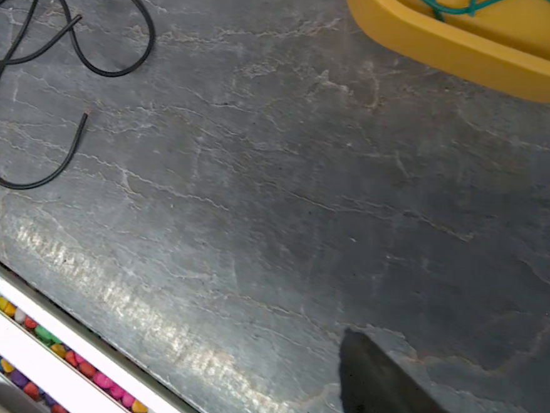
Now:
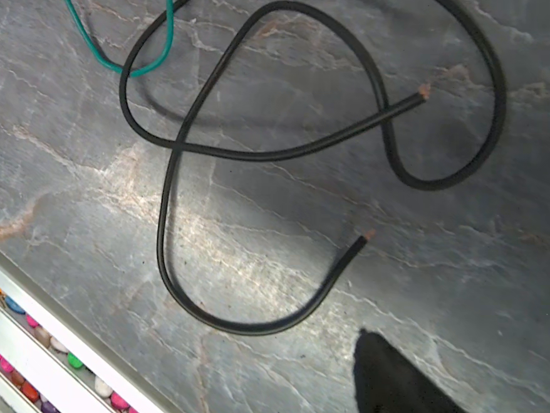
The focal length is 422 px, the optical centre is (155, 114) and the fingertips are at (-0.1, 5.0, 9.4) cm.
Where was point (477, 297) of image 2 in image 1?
[144, 145]
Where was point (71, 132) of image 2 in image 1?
out of view
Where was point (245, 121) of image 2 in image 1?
[34, 62]
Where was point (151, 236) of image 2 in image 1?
out of view
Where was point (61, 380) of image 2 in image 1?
out of view
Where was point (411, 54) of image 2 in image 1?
[116, 21]
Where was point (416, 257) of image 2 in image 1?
[117, 127]
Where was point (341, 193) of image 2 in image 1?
[82, 98]
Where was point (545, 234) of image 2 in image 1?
[173, 106]
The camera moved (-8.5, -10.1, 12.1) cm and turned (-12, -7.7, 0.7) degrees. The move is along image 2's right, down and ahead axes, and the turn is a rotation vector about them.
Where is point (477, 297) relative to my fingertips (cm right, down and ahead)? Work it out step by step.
In image 1: (144, 145)
Lens distortion: small
Without the rotation = (144, 145) rotated by (12, 7.7, -0.7) degrees = (201, 56)
Disparity in x = 201 − 477 = -276 px
Pixels from centre = 201 − 155 = 46 px
Depth = (focal length × move right − pixels from centre × move ahead) / disparity = (422 × (-8.5) − 46 × 12.1) / (-276) = (-3587 − 556.6) / (-276) = -4143.6 / (-276) = 15.0 cm
Right of the camera ≈ 11.4 cm
Down from the camera ≈ 6.1 cm
From the fingertips = (right, down, depth) − fingertips = (11.4, 6.1, 15.0) − (-0.1, 5.0, 9.4) = (11.5, 1.1, 5.6) cm
Would closing now pinch that exact spot? no
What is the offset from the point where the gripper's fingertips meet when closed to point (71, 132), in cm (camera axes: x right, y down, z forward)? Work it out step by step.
In image 1: out of view, so can't triangulate
Estimated depth ≈ 21.0 cm
Right of the camera = (x − centre x) × depth / focal length = (71 − 155) × 21.0 / 422 = -4.2 cm
Down from the camera = (y − centre y) × depth / focal length = (132 − 114) × 21.0 / 422 = 0.9 cm
From the fingertips = (right, down, depth) − fingertips = (-4.2, 0.9, 21.0) − (-0.1, 5.0, 9.4) = (-4.1, -4.1, 11.6) cm
Would closing now pinch that exact spot? no
